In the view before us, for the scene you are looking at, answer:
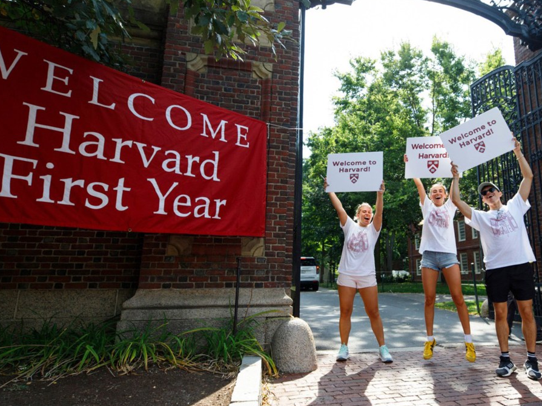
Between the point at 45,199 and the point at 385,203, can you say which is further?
the point at 385,203

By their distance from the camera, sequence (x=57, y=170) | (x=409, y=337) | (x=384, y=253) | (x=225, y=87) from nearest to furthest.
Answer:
(x=57, y=170) < (x=225, y=87) < (x=409, y=337) < (x=384, y=253)

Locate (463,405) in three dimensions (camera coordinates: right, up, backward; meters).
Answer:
(1.67, -1.75, -3.22)

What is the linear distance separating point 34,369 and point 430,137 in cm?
559

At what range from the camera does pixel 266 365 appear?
4.22m

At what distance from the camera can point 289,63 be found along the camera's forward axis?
576 centimetres

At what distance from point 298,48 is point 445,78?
59.6 ft

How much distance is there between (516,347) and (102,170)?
6139 mm

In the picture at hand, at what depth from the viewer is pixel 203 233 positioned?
4.45 metres

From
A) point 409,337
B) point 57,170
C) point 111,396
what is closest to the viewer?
point 111,396

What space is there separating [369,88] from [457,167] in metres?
19.5

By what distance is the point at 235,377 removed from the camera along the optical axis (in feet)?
11.9

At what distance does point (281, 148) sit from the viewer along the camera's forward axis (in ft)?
17.8

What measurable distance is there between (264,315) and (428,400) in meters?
2.08

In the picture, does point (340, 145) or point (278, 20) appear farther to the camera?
point (340, 145)

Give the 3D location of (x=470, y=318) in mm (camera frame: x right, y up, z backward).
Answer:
(4616, -2671, -8571)

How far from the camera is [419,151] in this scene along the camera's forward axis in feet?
17.2

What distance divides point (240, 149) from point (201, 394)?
292 centimetres

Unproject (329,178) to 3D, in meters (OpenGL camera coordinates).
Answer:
(0.82, 0.35, -5.21)

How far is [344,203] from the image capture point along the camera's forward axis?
22.9 meters

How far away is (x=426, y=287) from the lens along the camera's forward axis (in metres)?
4.64

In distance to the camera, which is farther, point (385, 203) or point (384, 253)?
point (384, 253)

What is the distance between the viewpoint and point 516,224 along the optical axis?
13.9ft
